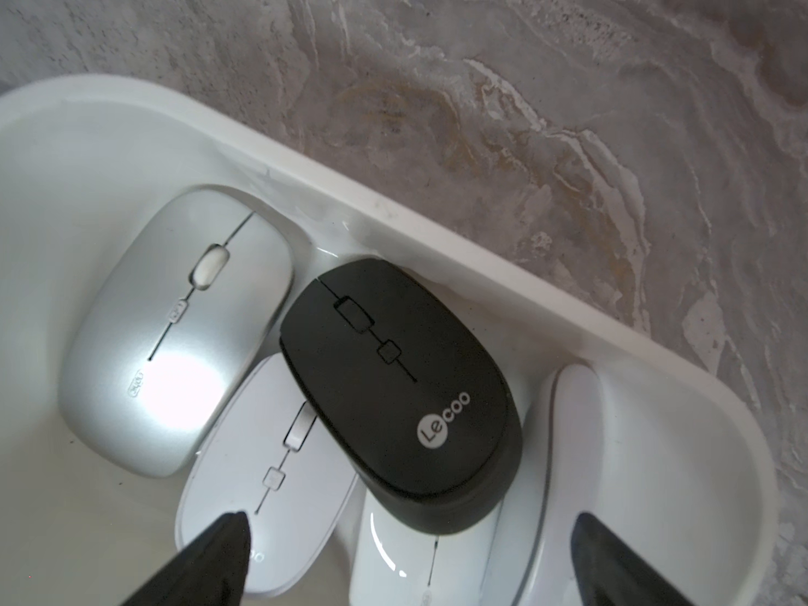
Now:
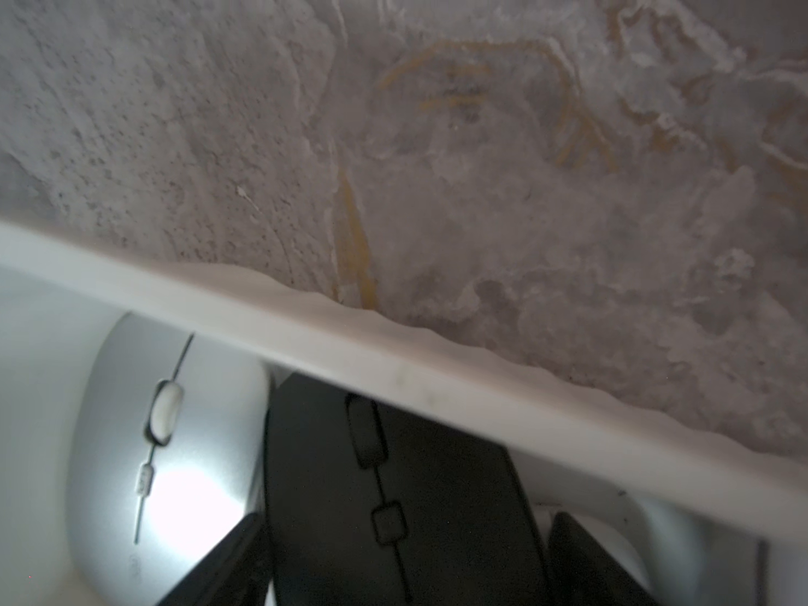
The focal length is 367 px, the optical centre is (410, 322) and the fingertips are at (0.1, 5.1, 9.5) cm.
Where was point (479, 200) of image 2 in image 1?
[397, 183]
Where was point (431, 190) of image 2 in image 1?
[367, 171]
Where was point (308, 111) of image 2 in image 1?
[286, 106]
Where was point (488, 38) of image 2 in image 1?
[408, 84]
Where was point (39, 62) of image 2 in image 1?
[70, 28]
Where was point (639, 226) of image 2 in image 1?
[491, 212]
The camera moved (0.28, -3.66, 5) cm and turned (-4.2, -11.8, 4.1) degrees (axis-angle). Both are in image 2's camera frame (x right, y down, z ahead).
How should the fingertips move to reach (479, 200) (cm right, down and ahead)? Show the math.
Match in image 1: (397, 183)
Lens distortion: small, but non-square pixels can throw off triangulation
Depth by eye ≈ 10.2 cm
Right of the camera ≈ 1.9 cm
Down from the camera ≈ -3.2 cm
Offset = (right, down, depth) − fingertips = (1.9, -3.2, 10.2) − (0.1, 5.1, 9.5) = (1.8, -8.3, 0.7) cm
Is that point where the fingertips would close? no
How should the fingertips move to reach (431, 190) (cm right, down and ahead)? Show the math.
Match in image 1: (367, 171)
Lens distortion: small, but non-square pixels can throw off triangulation
Depth by eye ≈ 10.3 cm
Right of the camera ≈ 0.6 cm
Down from the camera ≈ -3.5 cm
Offset = (right, down, depth) − fingertips = (0.6, -3.5, 10.3) − (0.1, 5.1, 9.5) = (0.5, -8.6, 0.8) cm
Is that point where the fingertips would close? no
